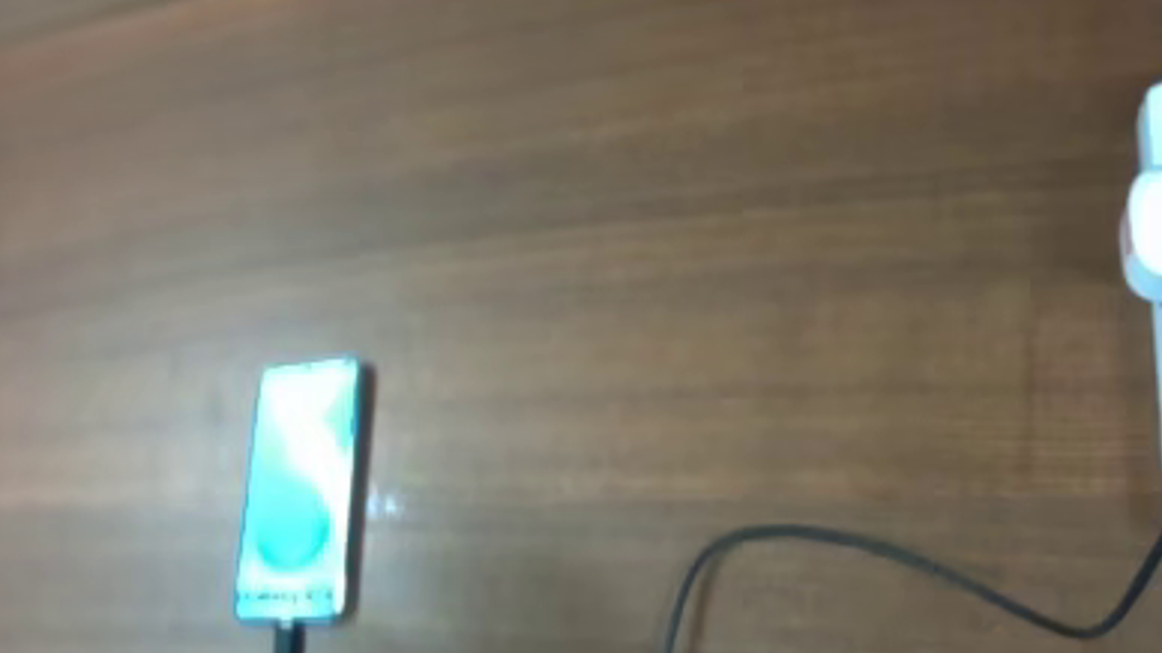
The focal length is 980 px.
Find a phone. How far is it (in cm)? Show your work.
Position in the image: (315, 396)
Endpoints: (290, 622), (314, 362)
Size in the image = √((314 - 290)² + (622 - 362)²) = 261 px
True size ≈ 14.7 cm
Distance = focal length · true size / size in the image = 980 · 14.7 / 261 = 55.2 cm
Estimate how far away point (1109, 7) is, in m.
0.460
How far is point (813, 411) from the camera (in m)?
0.456
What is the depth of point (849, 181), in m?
0.483
